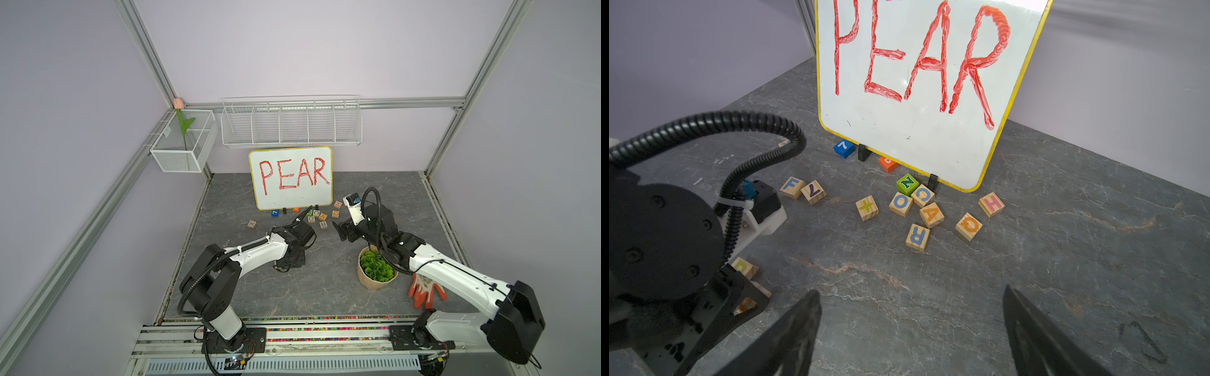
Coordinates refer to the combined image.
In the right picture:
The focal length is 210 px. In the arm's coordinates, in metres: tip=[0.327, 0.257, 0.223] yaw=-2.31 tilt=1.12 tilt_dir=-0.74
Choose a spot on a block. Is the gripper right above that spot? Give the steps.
Block: at (931, 213)
Where the gripper would land: (914, 338)
Gap right in the image ≈ 0.031 m
Gap up in the image ≈ 0.156 m
Image right, in the arm's axes = (cos(yaw), sin(yaw)) = (cos(-2.31), sin(-2.31)) = (-0.674, -0.739)
Image up, in the arm's axes = (-sin(yaw), cos(yaw)) = (0.739, -0.674)
Move = gap right · image right + gap up · image up = 0.031 · (-0.674, -0.739) + 0.156 · (0.739, -0.674) = (0.094, -0.128) m
Target = tip + move = (0.327, 0.257) + (0.094, -0.128) = (0.421, 0.129) m
Distance to move = √(0.094² + (-0.128)²) = 0.159 m
Lined up (within 0.02 m)? 0.159 ≥ 0.02, so no
